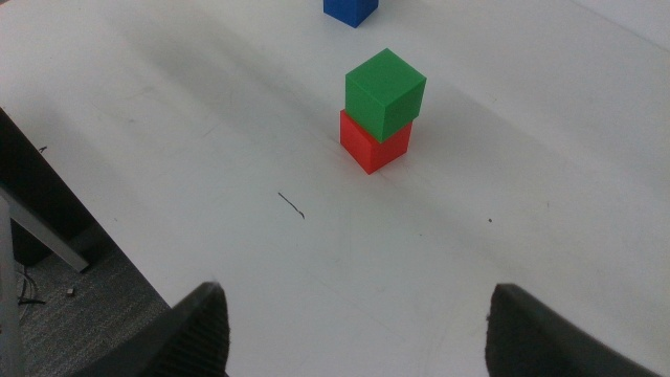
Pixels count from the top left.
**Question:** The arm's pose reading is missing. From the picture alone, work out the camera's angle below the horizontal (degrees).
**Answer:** 60

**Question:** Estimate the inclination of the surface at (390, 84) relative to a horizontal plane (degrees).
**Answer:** 3

